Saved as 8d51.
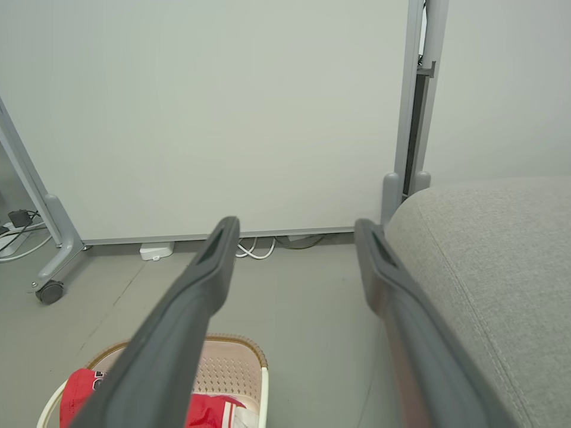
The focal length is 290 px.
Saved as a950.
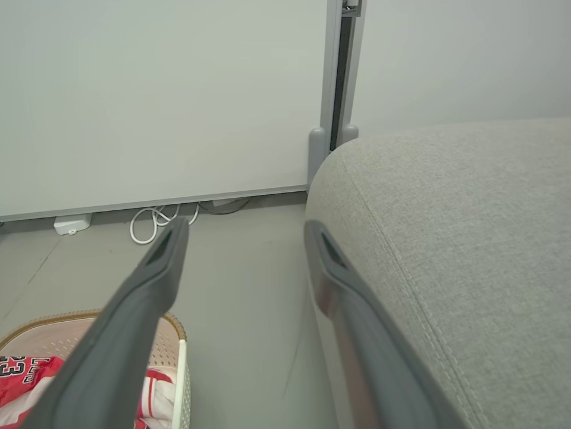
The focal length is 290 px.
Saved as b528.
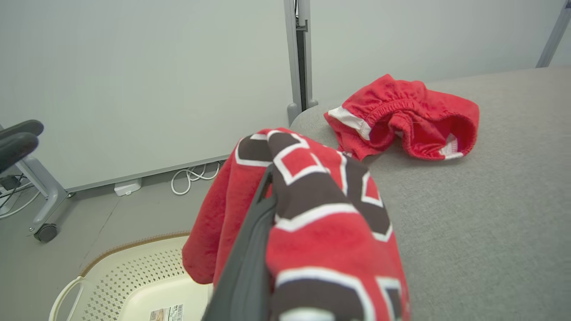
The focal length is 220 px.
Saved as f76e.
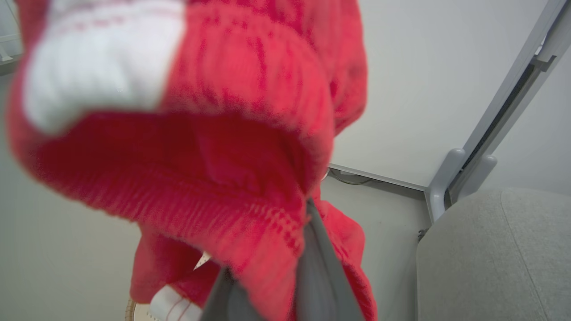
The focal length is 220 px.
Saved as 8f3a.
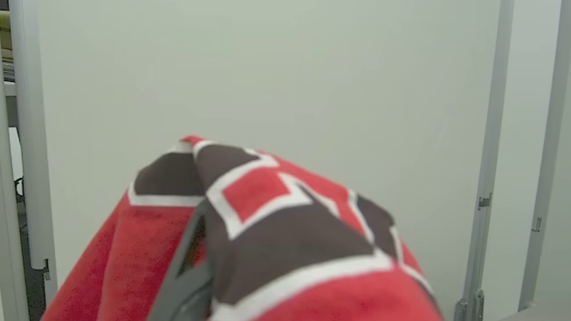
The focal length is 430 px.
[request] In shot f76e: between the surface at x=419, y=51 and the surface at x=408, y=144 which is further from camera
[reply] The surface at x=408, y=144
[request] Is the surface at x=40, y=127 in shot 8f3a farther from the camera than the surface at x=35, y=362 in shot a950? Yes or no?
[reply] Yes
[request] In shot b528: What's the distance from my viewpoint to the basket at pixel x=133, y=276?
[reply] About 51.0 centimetres
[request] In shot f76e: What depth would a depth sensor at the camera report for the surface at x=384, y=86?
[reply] About 55.8 centimetres
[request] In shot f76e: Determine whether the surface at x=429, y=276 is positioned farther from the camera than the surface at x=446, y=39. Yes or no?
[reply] No
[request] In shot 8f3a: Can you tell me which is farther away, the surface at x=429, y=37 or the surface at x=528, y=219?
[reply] The surface at x=528, y=219
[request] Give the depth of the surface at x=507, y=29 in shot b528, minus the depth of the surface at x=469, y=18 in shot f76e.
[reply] 33.5 centimetres
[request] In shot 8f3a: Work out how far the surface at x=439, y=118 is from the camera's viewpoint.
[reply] About 95.8 centimetres
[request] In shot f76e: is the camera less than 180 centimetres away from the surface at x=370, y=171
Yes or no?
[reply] Yes
